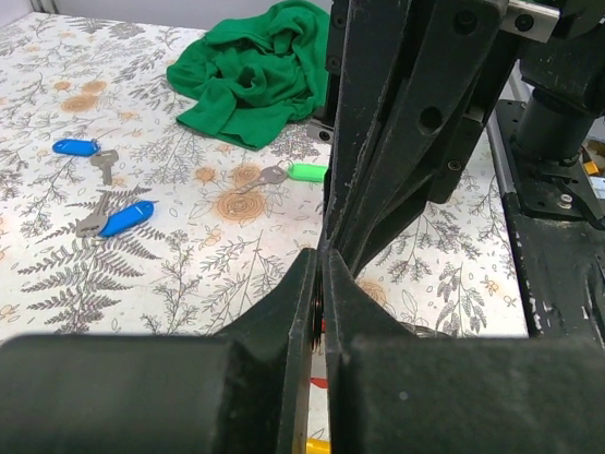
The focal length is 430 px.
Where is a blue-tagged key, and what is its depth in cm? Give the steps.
Pixel: (137, 213)
Edge pixels: (101, 231), (152, 205)
Apparent size = sqrt((152 - 101)^2 + (231 - 205)^2) = 57 px
True size: about 4.5 cm
Distance = focal length * true size / apparent size = 430 * 4.5 / 57 = 33.9 cm
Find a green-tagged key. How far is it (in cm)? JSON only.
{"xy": [300, 170], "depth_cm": 40.6}
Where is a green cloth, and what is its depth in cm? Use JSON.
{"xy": [254, 74], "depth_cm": 46.9}
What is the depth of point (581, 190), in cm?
39.3
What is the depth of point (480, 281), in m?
0.324
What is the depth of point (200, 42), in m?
0.544
